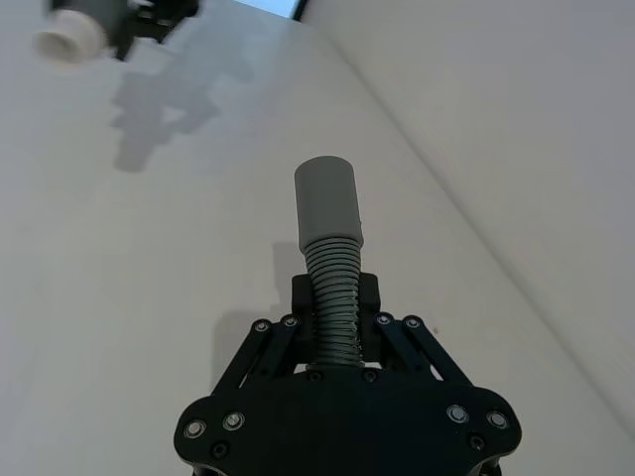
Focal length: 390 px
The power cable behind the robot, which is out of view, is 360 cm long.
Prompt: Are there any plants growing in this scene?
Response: No, there are no plants in view.

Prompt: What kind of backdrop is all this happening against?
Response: A plain, pale, smooth surface

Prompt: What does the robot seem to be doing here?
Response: A black gripper seems to be holding a grey ribbed piece with a smooth cylindrical end.

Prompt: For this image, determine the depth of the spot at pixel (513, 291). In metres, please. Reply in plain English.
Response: That's 0.429 metres.

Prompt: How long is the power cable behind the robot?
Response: 360 cm

